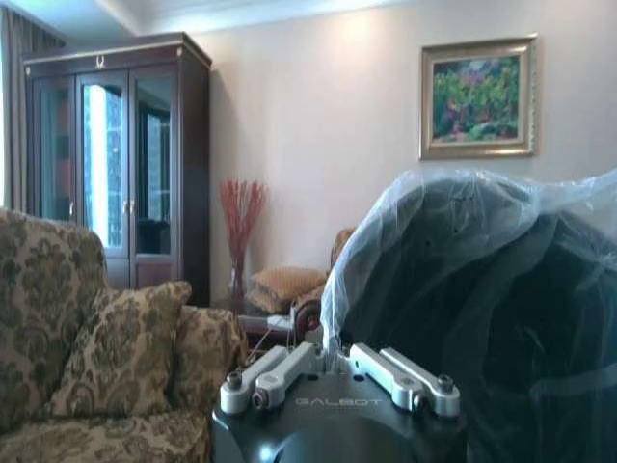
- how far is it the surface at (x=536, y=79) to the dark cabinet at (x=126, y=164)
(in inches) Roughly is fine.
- 129 inches
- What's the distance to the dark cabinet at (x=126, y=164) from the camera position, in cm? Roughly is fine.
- 258 centimetres
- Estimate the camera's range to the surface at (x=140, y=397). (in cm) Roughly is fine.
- 111 centimetres
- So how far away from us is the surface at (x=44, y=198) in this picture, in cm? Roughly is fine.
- 280 centimetres
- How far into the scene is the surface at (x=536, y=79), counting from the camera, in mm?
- 2352 millimetres
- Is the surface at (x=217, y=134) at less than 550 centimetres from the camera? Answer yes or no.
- yes
